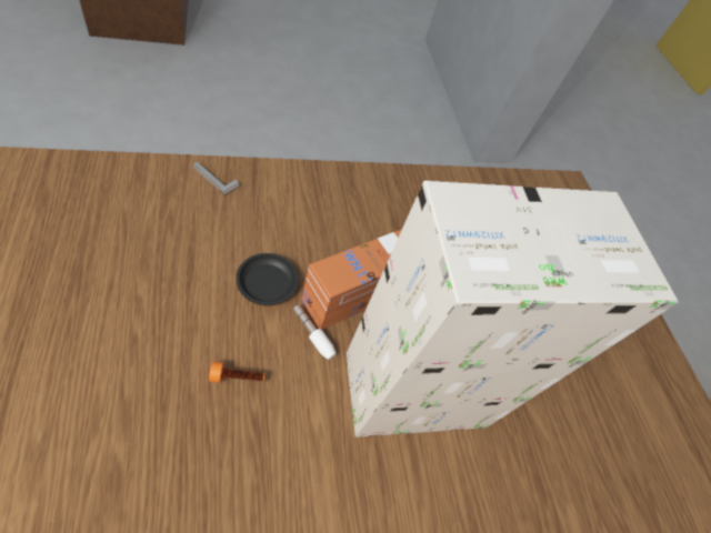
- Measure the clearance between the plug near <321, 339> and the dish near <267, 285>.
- Approx. 9 mm.
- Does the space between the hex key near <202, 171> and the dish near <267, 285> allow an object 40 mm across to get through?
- Yes.
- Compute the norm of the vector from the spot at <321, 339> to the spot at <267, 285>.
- Approx. 72 mm.
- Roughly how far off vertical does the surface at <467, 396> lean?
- Approx. 0°.
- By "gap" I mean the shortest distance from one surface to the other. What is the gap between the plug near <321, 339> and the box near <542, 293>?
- Approx. 10 mm.
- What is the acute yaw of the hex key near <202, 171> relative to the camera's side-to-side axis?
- Approx. 41°.
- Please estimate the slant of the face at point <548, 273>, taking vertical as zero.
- Approx. 90°.
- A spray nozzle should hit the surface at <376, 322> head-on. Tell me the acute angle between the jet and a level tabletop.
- Approx. 0°.
